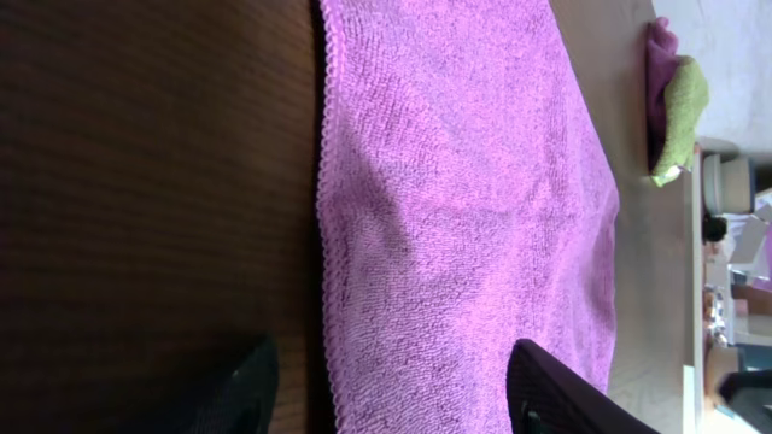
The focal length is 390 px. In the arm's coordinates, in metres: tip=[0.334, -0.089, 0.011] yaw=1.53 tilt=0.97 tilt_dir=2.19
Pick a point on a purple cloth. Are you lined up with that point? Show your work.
Purple cloth: at (467, 200)
Spot straight below the gripper: (324, 340)
Gap right in the picture: about 0.071 m
Gap up in the picture: about 0.046 m
Picture right, in the arm's axes = (cos(yaw), sin(yaw)) = (cos(1.53), sin(1.53)) = (0.041, 0.999)
Picture up, in the arm's axes = (-sin(yaw), cos(yaw)) = (-0.999, 0.041)
Move = gap right * picture right + gap up * picture up = 0.071 * (0.041, 0.999) + 0.046 * (-0.999, 0.041) = (-0.043, 0.073) m
New position = tip + move = (0.334, -0.089) + (-0.043, 0.073) = (0.291, -0.016) m
Length of the move = sqrt((-0.043)^2 + 0.073^2) = 0.085 m
Lined up (within 0.02 m)? 0.085 >= 0.02, so no
